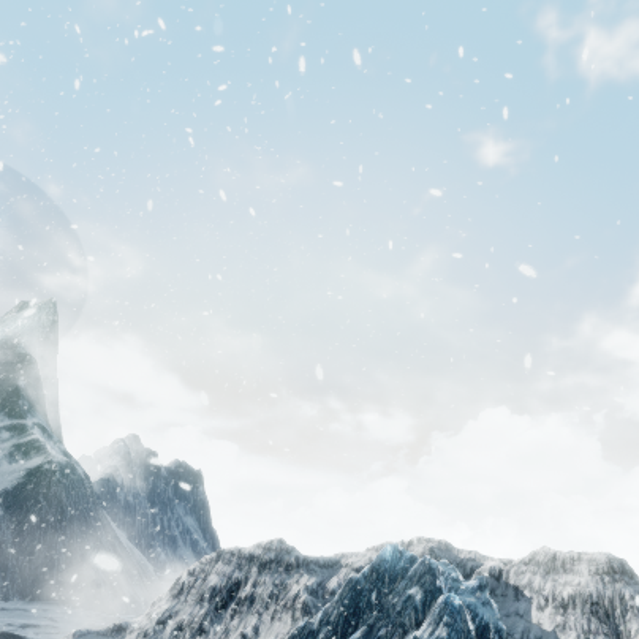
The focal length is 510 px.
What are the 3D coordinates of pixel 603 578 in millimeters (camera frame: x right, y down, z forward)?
(8586, 7876, 14089)

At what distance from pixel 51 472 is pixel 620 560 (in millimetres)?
39057

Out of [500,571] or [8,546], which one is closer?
[500,571]

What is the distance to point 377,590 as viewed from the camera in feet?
49.6

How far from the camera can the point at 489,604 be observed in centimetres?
1430

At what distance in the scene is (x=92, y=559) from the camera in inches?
1408

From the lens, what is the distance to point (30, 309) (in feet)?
220

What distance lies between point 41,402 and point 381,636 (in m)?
52.4

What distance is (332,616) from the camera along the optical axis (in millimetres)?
14212

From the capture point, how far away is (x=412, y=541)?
20235 millimetres

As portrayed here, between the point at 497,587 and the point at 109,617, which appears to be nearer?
the point at 497,587

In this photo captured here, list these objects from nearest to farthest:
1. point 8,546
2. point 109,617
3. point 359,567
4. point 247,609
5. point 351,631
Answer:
point 351,631 < point 247,609 < point 359,567 < point 109,617 < point 8,546

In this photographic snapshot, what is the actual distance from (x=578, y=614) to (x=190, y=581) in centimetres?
1407

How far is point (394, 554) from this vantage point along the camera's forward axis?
16566mm

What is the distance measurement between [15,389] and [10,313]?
20.5 metres

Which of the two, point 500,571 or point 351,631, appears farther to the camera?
point 500,571

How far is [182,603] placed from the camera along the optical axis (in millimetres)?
18191

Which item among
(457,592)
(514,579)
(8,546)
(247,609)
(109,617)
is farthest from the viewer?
(8,546)

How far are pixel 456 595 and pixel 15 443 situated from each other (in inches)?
1694

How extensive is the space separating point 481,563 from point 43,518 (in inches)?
1250

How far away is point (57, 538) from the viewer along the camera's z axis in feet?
114

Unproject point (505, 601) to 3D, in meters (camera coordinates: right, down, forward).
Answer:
(6.21, 9.49, 15.50)

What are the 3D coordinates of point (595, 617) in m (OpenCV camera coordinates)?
(7.75, 8.41, 12.92)
